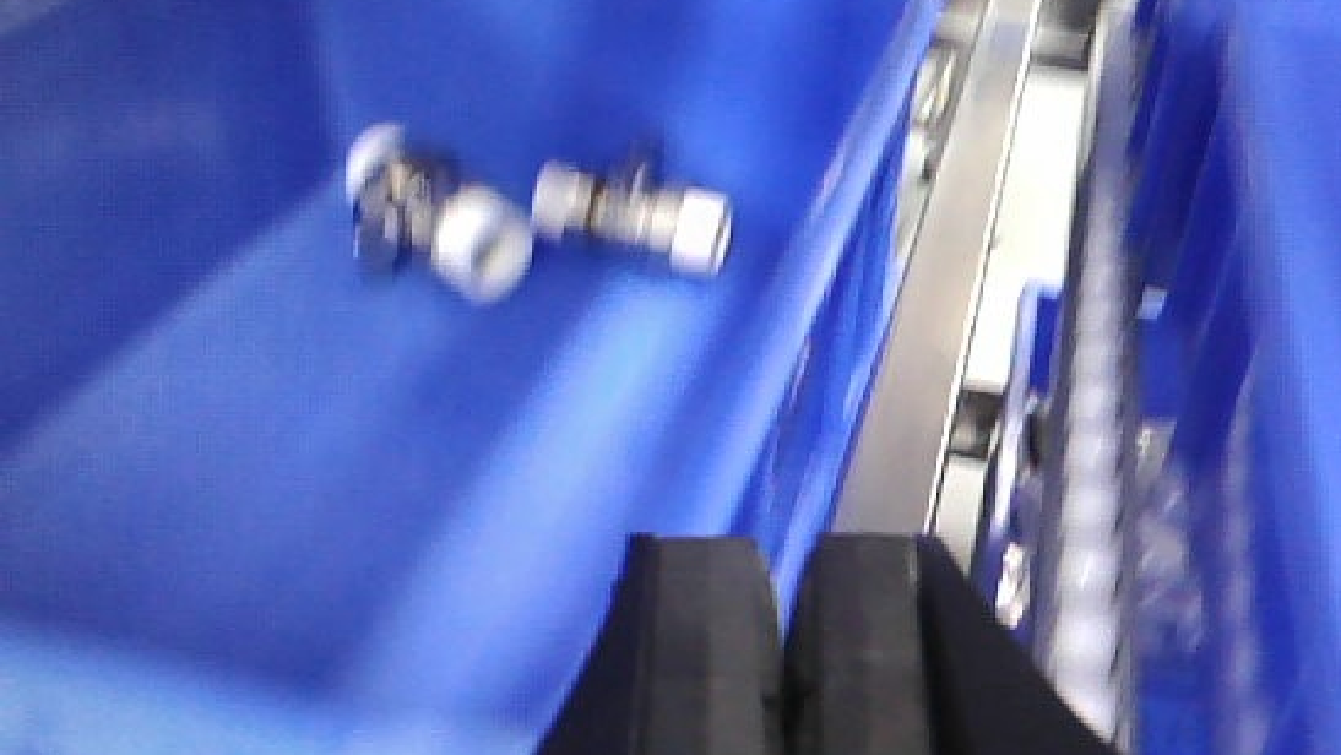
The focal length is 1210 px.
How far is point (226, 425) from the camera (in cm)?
49.2
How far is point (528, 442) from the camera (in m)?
0.487
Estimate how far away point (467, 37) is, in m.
0.612
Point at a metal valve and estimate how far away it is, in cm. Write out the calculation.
Location: (417, 212)
Opposite edges: (399, 267), (460, 177)
Apparent span = √((460 - 399)² + (267 - 177)²) = 109 px
Physical span ≈ 5.2 cm
Distance from the camera = focal length · physical span / apparent span = 1210 · 5.2 / 109 = 57.7 cm
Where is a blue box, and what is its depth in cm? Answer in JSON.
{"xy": [319, 506], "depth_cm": 46.7}
